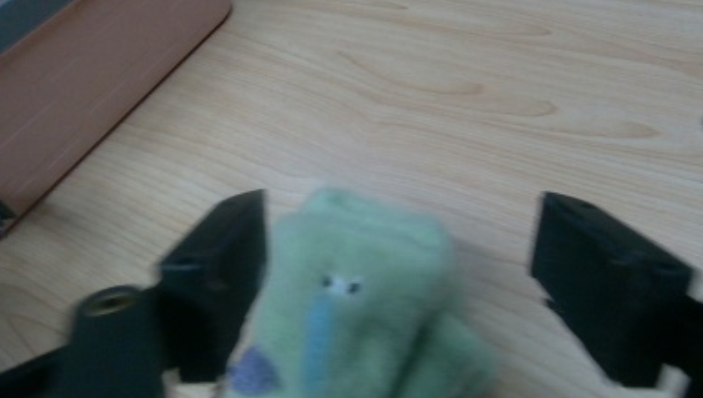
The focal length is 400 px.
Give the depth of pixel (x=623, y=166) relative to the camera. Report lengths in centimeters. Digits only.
19.3
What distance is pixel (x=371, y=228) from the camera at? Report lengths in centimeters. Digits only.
13.0
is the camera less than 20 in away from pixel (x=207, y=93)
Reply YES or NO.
YES.
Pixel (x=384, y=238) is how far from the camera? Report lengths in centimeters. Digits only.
12.2
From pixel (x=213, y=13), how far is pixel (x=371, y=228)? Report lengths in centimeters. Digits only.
23.8
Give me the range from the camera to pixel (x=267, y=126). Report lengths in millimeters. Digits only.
240
